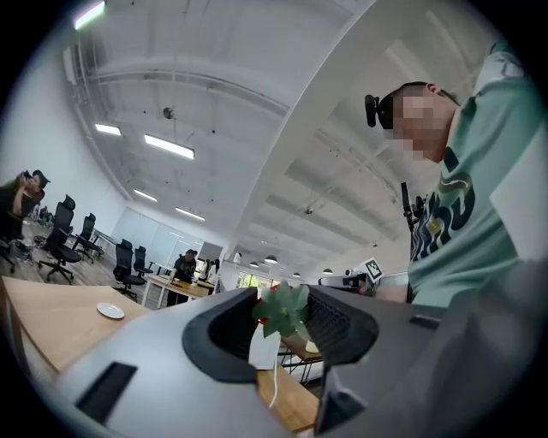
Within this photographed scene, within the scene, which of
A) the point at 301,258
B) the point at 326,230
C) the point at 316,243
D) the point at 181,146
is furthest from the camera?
the point at 301,258

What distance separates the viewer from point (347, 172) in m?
2.59

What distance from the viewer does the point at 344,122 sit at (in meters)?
1.66

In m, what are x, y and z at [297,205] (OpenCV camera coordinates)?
(0.687, -0.532, 4.181)

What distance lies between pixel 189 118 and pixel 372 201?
16.265ft

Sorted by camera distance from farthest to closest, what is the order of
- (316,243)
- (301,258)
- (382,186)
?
1. (301,258)
2. (316,243)
3. (382,186)

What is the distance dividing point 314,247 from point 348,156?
17.298 feet

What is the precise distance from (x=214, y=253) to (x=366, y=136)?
6.30m

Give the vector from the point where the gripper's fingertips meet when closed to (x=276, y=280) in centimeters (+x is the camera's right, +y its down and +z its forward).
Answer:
(-3.5, 340.9, 717.5)

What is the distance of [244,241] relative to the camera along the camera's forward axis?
696.0 cm

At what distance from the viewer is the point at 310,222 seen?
4.90m

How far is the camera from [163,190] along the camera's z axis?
4.66 meters

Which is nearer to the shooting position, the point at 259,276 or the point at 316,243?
the point at 316,243

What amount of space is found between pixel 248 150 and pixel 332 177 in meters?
2.04

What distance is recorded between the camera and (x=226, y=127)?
219.0cm

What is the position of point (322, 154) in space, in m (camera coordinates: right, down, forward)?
(0.929, -1.376, 2.374)

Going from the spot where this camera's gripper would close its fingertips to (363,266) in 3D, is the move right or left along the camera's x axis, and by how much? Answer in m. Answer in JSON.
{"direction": "right", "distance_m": 0.248}

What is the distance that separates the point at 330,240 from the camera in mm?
6054

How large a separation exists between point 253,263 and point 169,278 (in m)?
5.27

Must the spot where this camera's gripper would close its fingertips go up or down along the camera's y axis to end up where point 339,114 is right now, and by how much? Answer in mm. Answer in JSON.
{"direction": "up", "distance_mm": 1748}

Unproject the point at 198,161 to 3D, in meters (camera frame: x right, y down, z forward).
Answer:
(-2.205, -1.715, 3.124)

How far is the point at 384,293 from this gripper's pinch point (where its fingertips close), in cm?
37.1

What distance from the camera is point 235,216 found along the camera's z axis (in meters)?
5.52

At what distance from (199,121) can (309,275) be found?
29.598 ft

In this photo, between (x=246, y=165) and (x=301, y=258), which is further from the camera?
(x=301, y=258)

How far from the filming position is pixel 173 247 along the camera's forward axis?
456.1 cm

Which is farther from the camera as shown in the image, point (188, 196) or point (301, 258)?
point (301, 258)
